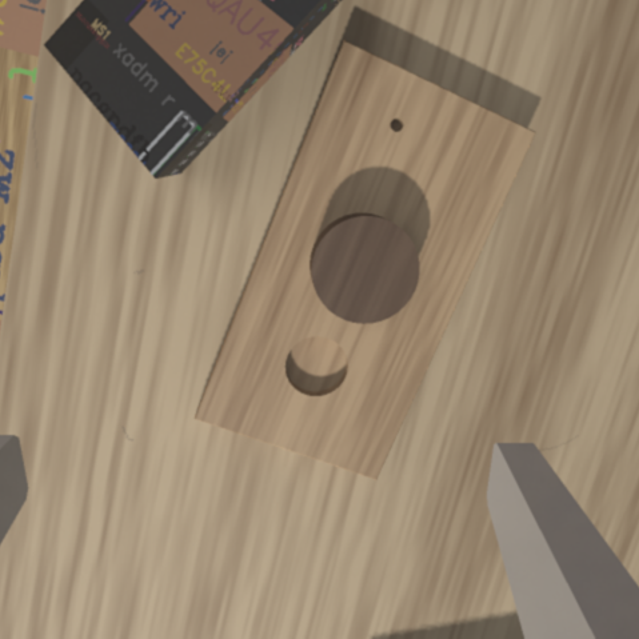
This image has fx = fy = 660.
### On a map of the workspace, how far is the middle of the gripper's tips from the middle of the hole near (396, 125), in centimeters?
8

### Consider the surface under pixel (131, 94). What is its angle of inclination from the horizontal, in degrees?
42

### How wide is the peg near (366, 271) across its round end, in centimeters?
4

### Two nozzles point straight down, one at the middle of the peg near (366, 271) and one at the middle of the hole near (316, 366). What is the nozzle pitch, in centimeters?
4

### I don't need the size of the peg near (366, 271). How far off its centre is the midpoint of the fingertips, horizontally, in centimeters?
4

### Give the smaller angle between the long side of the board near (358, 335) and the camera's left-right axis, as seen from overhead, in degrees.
68

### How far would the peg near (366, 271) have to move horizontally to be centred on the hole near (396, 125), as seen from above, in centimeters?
5

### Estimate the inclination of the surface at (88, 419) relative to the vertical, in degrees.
90

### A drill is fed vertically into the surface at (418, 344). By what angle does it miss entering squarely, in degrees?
0

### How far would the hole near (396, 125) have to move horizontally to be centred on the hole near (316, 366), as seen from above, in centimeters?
10

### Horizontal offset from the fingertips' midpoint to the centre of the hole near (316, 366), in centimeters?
4

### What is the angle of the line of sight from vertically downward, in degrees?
15

